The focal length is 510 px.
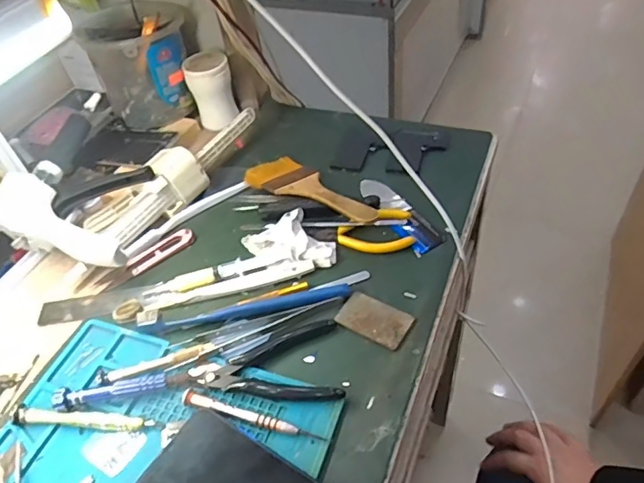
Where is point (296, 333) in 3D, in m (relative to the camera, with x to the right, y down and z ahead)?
(-0.021, 0.079, 0.433)

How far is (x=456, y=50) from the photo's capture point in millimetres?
2173

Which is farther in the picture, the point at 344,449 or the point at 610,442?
the point at 610,442

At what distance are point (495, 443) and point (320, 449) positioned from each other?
352 mm

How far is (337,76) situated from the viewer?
4.208ft

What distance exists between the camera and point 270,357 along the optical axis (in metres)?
0.417

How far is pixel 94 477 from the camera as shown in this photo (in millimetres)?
364

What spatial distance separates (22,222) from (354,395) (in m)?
0.347

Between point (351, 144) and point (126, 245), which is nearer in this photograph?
point (126, 245)

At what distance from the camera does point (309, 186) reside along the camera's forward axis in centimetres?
52.4

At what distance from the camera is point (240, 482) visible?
1.113 ft

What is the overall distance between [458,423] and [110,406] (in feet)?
2.970

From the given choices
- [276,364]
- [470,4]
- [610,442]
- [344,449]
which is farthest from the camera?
[470,4]

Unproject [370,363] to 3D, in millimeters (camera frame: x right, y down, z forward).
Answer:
(39, 98, 407)

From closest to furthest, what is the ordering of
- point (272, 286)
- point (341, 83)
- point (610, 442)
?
point (272, 286), point (610, 442), point (341, 83)

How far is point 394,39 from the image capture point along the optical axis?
1170 millimetres

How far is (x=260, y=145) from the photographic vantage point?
0.628 meters

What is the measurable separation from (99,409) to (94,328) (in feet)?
0.262

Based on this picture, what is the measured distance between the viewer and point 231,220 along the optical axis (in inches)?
21.06

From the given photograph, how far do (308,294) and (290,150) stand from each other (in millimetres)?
225

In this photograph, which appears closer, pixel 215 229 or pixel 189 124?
pixel 215 229

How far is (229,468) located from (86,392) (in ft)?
0.435

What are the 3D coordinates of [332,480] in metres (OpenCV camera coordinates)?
(0.007, 0.164, 0.345)
